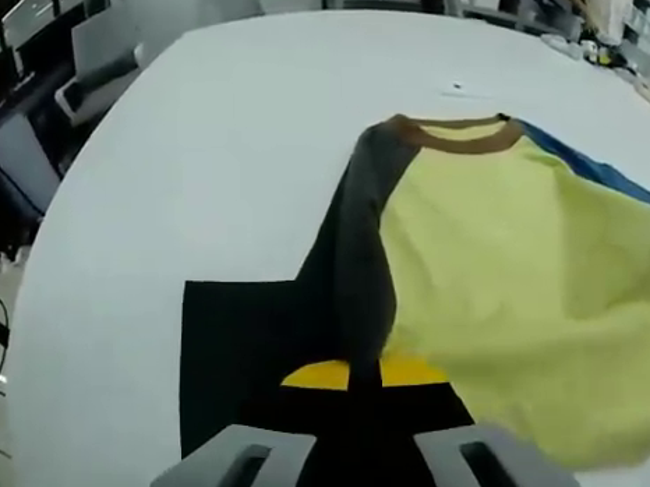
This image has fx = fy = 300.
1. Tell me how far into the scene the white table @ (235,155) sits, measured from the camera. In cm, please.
That's 23.0cm.
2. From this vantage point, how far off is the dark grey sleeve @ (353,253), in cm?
Roughly 15.4cm from the viewpoint.
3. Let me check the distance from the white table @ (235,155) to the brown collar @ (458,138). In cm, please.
They're about 19.0cm apart.
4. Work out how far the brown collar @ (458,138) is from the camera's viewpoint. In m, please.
Maybe 0.226m.
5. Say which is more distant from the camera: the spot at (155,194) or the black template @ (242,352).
The spot at (155,194) is farther.
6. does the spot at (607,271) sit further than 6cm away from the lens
Yes
